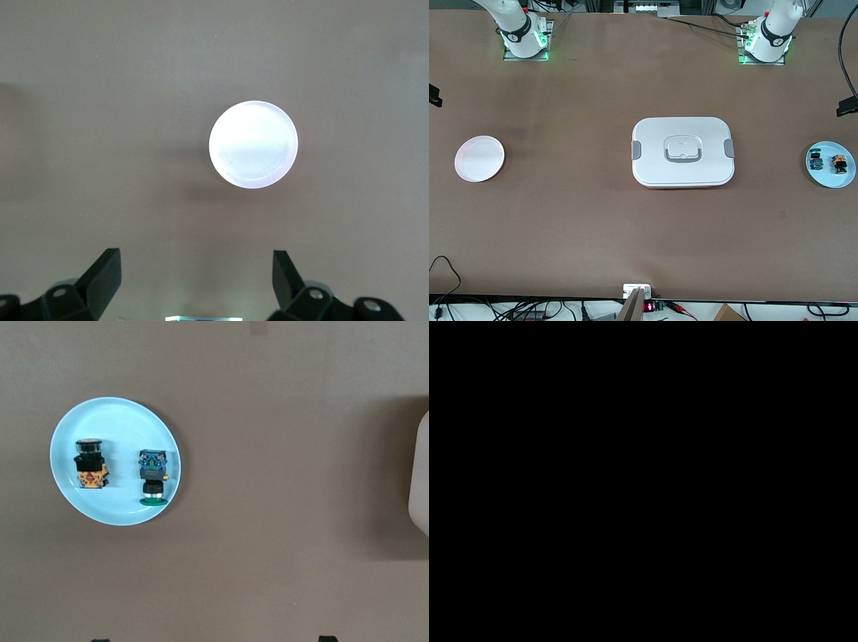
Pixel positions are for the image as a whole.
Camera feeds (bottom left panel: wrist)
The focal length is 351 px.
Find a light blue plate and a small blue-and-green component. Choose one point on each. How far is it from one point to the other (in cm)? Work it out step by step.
Light blue plate: pixel (120, 503), depth ≈ 53.2 cm
Small blue-and-green component: pixel (153, 475), depth ≈ 49.2 cm
Offset in the image plane ≈ 7.1 cm
Depth offset = 53.2 - 49.2 = 4.0 cm
Distance = √(offset in the image plane² + depth offset²) = √(7.1² + 4.0²) = 8.1 cm
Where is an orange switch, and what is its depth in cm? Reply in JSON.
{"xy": [91, 465], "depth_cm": 48.6}
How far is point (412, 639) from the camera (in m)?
0.62
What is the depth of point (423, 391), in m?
0.49
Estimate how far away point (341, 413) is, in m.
0.50
